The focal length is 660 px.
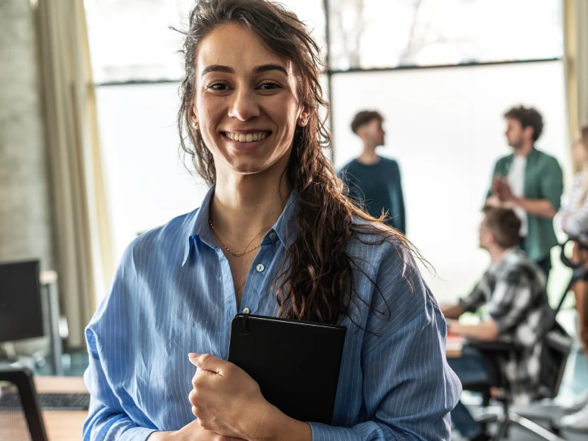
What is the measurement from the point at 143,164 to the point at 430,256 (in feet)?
7.68

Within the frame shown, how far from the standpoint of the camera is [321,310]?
2.96 ft

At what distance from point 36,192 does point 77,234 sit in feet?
1.37

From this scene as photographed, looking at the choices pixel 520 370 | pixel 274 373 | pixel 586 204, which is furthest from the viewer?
pixel 586 204

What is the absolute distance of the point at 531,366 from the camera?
8.59 feet

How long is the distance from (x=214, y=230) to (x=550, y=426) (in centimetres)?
276

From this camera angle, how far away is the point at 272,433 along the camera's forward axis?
845 millimetres

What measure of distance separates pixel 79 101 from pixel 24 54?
1.56 feet

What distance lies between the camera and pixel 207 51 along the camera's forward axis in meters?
0.93

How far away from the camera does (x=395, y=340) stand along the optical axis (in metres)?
0.88

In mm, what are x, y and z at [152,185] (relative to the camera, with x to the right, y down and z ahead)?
(-1110, -275, 5259)

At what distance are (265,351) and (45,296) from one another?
340 cm

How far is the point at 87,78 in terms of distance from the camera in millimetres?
5021

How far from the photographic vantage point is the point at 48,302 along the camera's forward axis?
3.99 meters

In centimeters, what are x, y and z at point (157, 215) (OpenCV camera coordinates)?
(-108, -4, 529)

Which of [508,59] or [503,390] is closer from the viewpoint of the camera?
[503,390]

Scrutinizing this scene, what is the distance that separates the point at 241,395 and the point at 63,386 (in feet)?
5.27

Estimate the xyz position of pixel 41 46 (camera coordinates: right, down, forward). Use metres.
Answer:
(-1.87, -1.29, 5.00)

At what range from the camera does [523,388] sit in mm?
2633

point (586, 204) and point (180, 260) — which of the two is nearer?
point (180, 260)

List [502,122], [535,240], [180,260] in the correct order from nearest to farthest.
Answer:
[180,260]
[535,240]
[502,122]

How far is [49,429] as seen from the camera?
6.19 feet

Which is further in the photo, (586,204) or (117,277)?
(586,204)
